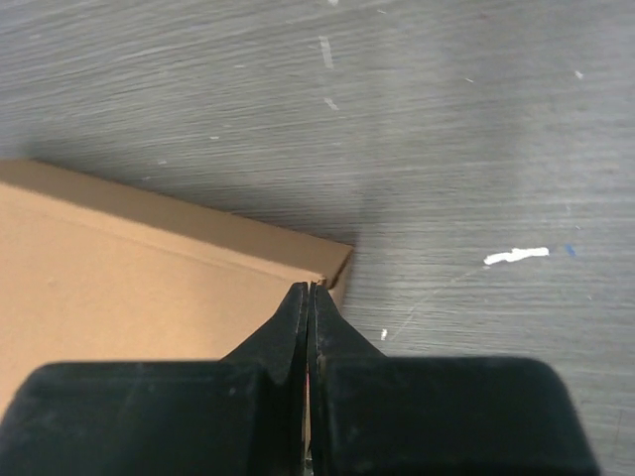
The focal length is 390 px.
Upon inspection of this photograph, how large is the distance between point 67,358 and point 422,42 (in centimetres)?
26.2

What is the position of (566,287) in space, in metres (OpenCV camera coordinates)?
(0.137, 0.024, 0.208)

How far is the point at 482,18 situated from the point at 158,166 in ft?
0.683

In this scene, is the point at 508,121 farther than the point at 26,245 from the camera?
No

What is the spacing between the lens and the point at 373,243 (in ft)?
0.765

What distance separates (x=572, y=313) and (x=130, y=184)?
0.289 metres

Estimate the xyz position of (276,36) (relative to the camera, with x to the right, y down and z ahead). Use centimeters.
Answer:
(-2.0, -11.4, 21.4)

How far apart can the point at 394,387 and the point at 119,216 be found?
20.7cm

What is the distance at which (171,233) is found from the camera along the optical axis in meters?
0.197

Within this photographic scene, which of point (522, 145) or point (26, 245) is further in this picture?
point (26, 245)

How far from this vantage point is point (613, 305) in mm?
204

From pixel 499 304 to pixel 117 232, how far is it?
0.214m

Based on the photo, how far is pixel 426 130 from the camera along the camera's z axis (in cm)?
20.6

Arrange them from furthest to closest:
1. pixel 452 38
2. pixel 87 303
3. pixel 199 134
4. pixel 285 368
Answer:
pixel 199 134, pixel 87 303, pixel 452 38, pixel 285 368

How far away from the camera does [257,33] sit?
0.216 m

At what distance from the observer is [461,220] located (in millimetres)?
214

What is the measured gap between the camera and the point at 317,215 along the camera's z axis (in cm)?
23.9

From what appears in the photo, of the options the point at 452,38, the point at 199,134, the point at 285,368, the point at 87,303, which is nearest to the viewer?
the point at 285,368

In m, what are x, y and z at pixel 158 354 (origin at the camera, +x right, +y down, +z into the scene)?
(-0.083, 0.060, 0.209)

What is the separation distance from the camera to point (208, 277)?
194 millimetres

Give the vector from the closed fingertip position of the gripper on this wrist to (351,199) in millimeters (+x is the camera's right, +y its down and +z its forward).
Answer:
(25, -43, 80)

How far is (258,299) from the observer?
0.623ft

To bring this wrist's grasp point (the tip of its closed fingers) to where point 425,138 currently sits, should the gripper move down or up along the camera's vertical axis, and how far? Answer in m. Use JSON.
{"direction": "up", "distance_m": 0.073}

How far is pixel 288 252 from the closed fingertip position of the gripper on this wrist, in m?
0.057

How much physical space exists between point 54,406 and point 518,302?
0.232 meters

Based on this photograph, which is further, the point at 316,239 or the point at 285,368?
the point at 316,239

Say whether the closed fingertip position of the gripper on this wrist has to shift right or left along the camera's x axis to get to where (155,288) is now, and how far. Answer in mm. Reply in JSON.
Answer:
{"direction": "left", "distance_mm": 80}
